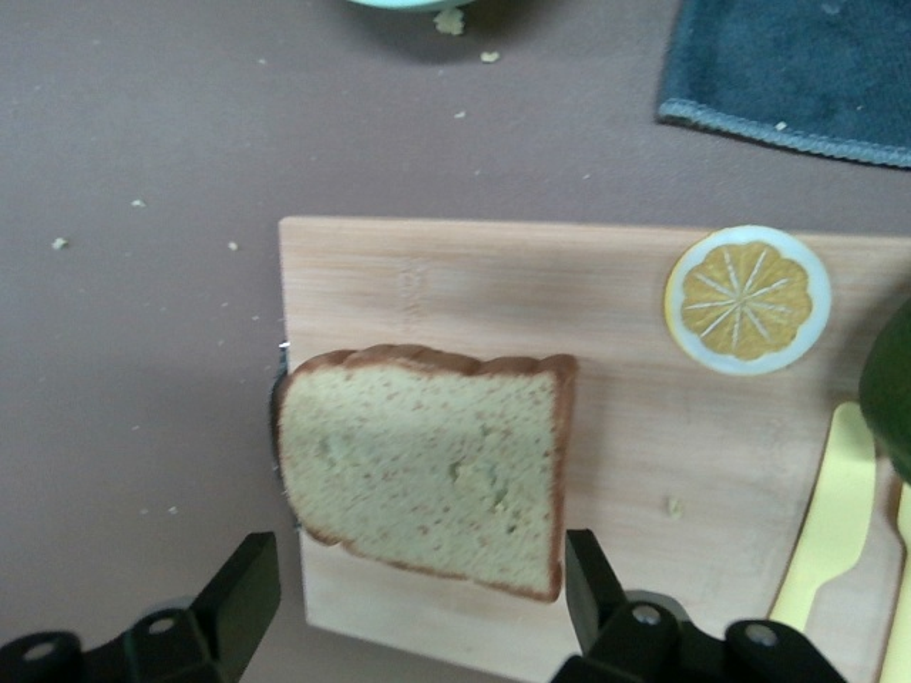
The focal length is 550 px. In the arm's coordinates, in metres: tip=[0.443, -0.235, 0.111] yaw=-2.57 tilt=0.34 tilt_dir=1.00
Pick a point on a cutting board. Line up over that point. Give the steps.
Cutting board: at (693, 461)
Going straight down, the gripper lands at: (490, 433)
Offset right in the image ≈ 0.085 m
Offset up in the image ≈ -0.010 m
Image right, in the arm's axes = (cos(yaw), sin(yaw)) = (cos(-2.57), sin(-2.57)) = (-0.841, -0.541)
Image up, in the arm's axes = (-sin(yaw), cos(yaw)) = (0.541, -0.841)
Move = offset right × image right + offset up × image up = 0.085 × (-0.841, -0.541) + (-0.010) × (0.541, -0.841) = (-0.077, -0.038) m
New position = tip + move = (0.443, -0.235) + (-0.077, -0.038) = (0.366, -0.273) m
Distance to move = √((-0.077)² + (-0.038)²) = 0.086 m
Lined up before moving (within 0.02 m)? 0.086 ≥ 0.02, so no
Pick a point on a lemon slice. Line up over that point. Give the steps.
Lemon slice: at (748, 295)
Going straight down, the gripper lands at: (490, 433)
Offset right in the image ≈ 0.099 m
Offset up in the image ≈ 0.063 m
Image right, in the arm's axes = (cos(yaw), sin(yaw)) = (cos(-2.57), sin(-2.57)) = (-0.841, -0.541)
Image up, in the arm's axes = (-sin(yaw), cos(yaw)) = (0.541, -0.841)
Move = offset right × image right + offset up × image up = 0.099 × (-0.841, -0.541) + 0.063 × (0.541, -0.841) = (-0.049, -0.107) m
New position = tip + move = (0.443, -0.235) + (-0.049, -0.107) = (0.394, -0.342) m
Distance to move = √((-0.049)² + (-0.107)²) = 0.118 m
Lined up before moving (within 0.02 m)? 0.118 ≥ 0.02, so no
